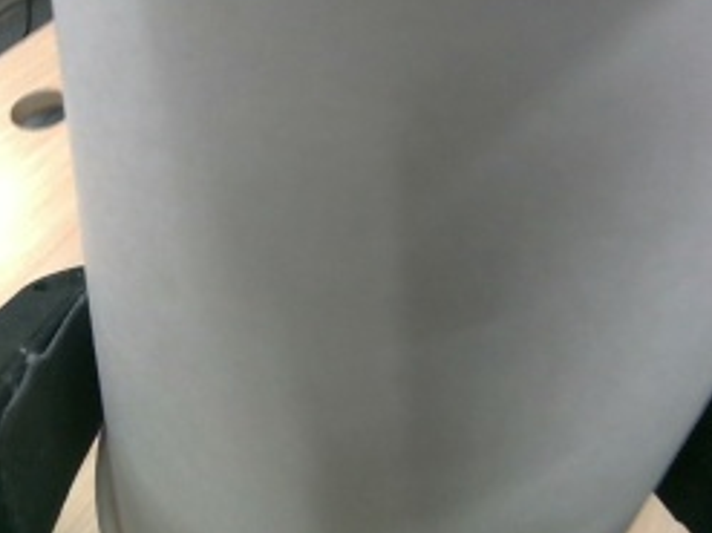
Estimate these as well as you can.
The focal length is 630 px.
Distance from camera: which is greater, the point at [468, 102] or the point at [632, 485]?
the point at [632, 485]
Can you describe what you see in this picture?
A plain, smooth grey surface fills most of my view, with light wood and black parts showing at the edges.
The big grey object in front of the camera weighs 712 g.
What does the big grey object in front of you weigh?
712 g
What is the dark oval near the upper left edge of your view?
It looks like a round hole in the light wood surface.
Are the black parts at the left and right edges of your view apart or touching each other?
They are apart.
